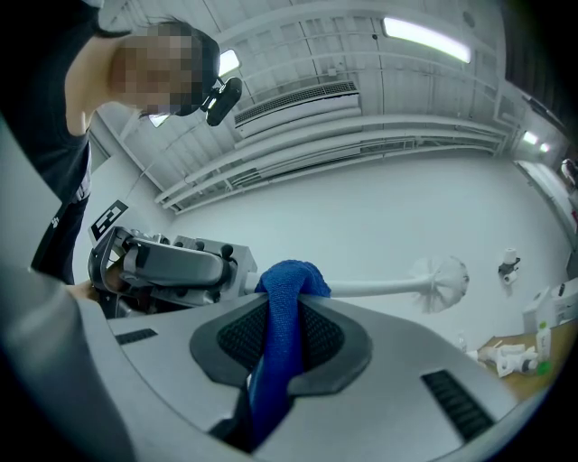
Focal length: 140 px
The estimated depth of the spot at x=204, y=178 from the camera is 174 centimeters.
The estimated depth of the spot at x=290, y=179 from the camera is 161 centimeters.
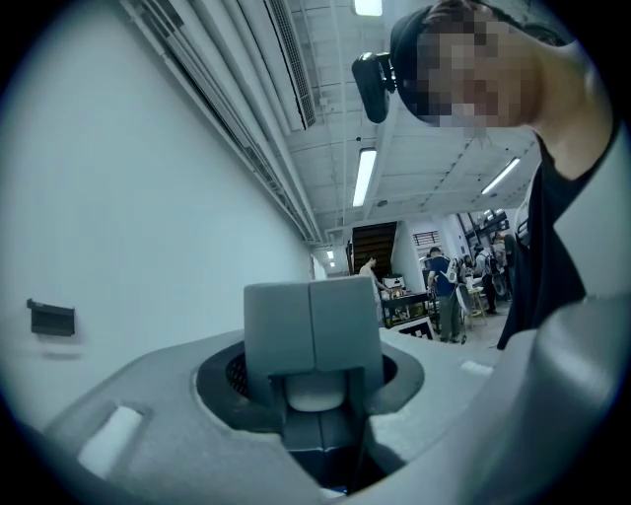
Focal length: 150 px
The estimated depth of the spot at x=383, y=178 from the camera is 231 centimeters.
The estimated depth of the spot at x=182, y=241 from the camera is 72 centimeters.
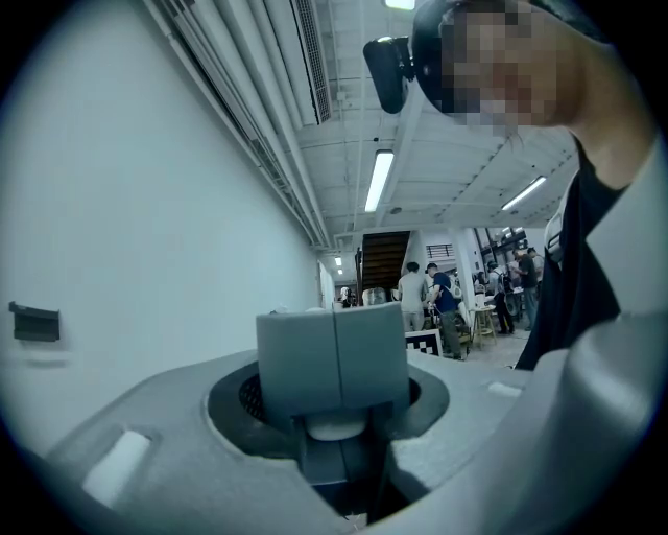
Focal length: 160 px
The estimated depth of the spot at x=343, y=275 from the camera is 485 centimeters.
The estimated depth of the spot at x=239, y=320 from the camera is 111 centimeters.
